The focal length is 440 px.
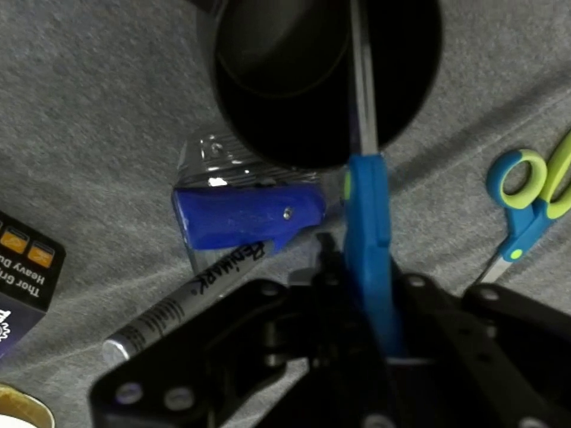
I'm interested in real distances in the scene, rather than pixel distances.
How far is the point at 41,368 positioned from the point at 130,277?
0.365ft

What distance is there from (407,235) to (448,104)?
0.341ft

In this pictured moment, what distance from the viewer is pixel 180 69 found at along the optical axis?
0.241m

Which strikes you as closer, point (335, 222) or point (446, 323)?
point (446, 323)

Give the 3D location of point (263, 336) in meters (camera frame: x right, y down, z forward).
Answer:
(-0.006, 0.032, 0.115)

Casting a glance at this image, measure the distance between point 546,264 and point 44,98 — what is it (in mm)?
415

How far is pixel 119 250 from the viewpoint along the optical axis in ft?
0.976

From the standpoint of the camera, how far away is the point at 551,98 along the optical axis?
302 mm

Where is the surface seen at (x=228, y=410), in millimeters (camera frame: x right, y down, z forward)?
(-13, 46, 101)

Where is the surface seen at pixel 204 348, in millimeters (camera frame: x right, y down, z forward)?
(-18, 30, 96)

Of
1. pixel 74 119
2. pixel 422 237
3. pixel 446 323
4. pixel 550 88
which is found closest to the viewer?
pixel 446 323

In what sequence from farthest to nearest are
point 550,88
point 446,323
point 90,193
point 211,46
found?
point 550,88
point 90,193
point 211,46
point 446,323

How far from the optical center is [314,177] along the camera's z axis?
0.295 m

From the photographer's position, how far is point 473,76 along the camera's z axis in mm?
282

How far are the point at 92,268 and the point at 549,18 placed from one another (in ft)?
1.101

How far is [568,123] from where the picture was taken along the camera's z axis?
31.7 centimetres

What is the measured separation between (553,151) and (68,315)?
0.375m

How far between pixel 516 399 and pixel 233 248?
0.180 metres

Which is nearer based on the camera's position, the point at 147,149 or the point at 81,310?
the point at 147,149

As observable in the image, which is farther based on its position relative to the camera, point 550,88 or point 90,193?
point 550,88

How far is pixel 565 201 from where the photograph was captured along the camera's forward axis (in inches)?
13.61

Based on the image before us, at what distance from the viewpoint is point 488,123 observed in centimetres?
30.3

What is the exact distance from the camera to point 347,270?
0.450ft
